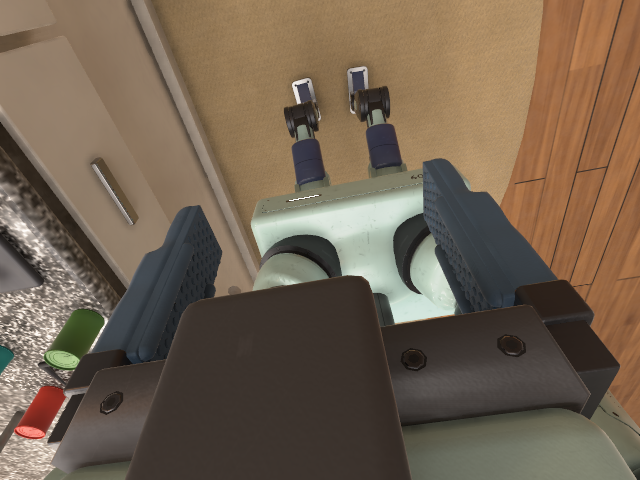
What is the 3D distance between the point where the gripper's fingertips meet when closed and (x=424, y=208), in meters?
0.05

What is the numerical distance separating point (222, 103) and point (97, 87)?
0.51m

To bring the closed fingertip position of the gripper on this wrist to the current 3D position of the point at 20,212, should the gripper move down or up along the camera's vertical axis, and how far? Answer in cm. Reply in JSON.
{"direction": "up", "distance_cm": 2.7}

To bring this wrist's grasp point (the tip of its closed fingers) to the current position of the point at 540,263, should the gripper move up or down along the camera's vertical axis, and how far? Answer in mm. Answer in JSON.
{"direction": "down", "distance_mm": 19}

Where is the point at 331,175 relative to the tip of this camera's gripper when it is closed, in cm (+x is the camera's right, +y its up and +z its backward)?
(5.1, 26.1, -135.4)

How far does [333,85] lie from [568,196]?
119.7cm

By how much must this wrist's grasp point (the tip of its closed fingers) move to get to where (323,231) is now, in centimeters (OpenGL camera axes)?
(0.8, 0.2, -45.9)

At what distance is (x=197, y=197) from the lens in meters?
1.32

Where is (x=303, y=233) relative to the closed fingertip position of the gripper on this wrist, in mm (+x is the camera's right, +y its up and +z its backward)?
(-26, -2, -460)

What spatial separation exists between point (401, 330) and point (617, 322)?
9.361 feet

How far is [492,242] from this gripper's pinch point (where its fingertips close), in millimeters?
78

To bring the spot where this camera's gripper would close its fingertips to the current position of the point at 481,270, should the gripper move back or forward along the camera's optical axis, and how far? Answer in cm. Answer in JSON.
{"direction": "back", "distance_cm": 6.3}

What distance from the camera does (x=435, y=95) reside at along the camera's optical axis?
1324 millimetres

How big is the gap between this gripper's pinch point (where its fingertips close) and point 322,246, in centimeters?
44.9

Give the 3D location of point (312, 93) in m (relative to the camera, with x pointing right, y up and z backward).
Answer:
(-0.027, 0.533, -1.291)

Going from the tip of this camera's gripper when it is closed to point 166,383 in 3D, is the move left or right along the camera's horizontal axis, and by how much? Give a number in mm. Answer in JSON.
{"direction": "left", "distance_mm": 18}

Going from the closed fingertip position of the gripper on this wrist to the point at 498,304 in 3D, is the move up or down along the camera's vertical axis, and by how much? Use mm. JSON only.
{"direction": "down", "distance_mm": 29}

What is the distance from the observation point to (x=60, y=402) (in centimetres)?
79.4

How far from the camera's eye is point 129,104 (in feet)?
3.23

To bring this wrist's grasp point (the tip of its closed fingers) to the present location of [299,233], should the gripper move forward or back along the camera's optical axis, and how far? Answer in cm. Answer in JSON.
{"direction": "forward", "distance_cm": 46.0}
